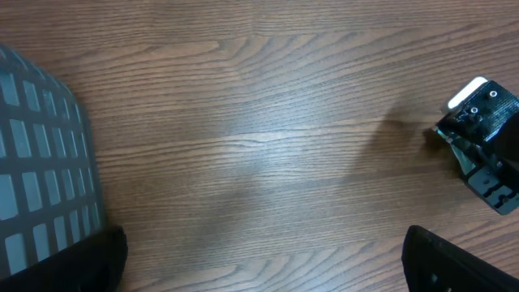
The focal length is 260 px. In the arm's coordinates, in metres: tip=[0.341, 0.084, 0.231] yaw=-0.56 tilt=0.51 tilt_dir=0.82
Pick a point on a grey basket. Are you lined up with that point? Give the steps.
Grey basket: at (51, 198)
Where the gripper would land: (238, 182)
Error right in the image ≈ -0.146 m
Error up in the image ≈ -0.003 m
Image right, in the arm's axes = (cos(yaw), sin(yaw)) = (cos(-0.56), sin(-0.56)) = (0.847, -0.531)
Image up, in the arm's axes = (-sin(yaw), cos(yaw)) = (0.531, 0.847)
Move = error right × image right + error up × image up = -0.146 × (0.847, -0.531) + (-0.003) × (0.531, 0.847) = (-0.125, 0.075) m
Target = tip + move = (0.341, 0.084) + (-0.125, 0.075) = (0.216, 0.159) m
Distance to move = √((-0.125)² + 0.075²) = 0.146 m
Lined up (within 0.02 m)? 0.146 ≥ 0.02, so no
